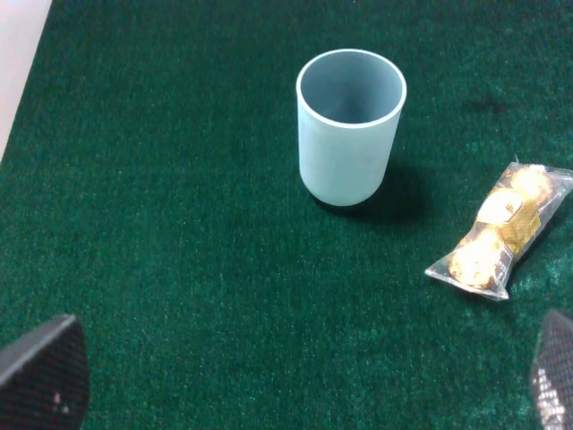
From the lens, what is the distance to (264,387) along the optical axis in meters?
0.356

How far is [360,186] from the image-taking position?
1.309 ft

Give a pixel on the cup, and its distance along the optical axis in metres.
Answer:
(349, 124), 0.341 metres

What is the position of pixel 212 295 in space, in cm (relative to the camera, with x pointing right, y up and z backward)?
(-5.3, -5.9, -39.0)

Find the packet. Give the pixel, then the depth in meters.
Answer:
(496, 233), 0.382 meters

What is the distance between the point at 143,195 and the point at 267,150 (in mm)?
109

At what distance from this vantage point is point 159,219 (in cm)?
42.5

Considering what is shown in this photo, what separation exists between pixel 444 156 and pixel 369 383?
0.669 feet

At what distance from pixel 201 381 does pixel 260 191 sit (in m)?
0.155

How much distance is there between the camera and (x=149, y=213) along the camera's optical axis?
1.405 ft

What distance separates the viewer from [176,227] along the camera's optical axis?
42.1cm

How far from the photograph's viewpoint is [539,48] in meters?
0.528

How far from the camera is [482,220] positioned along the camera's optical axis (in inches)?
15.26

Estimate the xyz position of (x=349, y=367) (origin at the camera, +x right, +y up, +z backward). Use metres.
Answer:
(0.042, -0.103, -0.363)

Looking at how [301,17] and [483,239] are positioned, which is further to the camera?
[301,17]

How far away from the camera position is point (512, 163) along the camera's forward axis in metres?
0.434

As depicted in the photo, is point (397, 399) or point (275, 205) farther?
point (275, 205)

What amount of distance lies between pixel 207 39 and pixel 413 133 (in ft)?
0.732

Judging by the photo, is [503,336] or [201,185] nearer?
[503,336]
